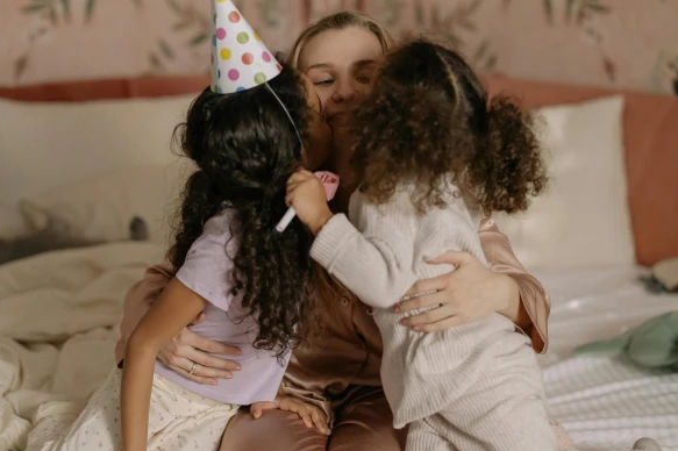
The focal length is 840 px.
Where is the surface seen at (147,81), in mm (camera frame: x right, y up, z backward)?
(-551, 412, -2439)

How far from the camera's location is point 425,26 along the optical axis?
2756 mm

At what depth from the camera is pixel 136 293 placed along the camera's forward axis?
1339 mm

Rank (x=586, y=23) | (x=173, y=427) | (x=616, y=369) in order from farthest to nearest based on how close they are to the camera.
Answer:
(x=586, y=23) > (x=616, y=369) > (x=173, y=427)

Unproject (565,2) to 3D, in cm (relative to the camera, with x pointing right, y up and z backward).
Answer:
(65, 64, -242)

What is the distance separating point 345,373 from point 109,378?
1.18 ft

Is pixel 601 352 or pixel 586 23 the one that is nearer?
pixel 601 352

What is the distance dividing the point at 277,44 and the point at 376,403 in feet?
5.69

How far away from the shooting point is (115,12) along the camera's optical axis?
2.46m

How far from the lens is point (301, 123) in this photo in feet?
3.59

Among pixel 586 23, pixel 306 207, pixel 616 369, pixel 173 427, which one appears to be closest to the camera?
pixel 306 207

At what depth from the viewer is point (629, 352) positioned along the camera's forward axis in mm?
1583

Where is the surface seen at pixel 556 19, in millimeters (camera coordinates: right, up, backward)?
(630, 597, -2458)

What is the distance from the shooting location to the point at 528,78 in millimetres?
2542

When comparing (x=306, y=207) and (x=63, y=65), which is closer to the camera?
(x=306, y=207)

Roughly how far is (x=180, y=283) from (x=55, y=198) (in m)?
1.04

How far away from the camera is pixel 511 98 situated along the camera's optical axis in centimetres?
115

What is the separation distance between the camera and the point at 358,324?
128 centimetres

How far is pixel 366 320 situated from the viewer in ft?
4.16

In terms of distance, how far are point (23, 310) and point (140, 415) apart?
716 mm

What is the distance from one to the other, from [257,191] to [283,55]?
1.19ft

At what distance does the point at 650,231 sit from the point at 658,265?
0.52ft
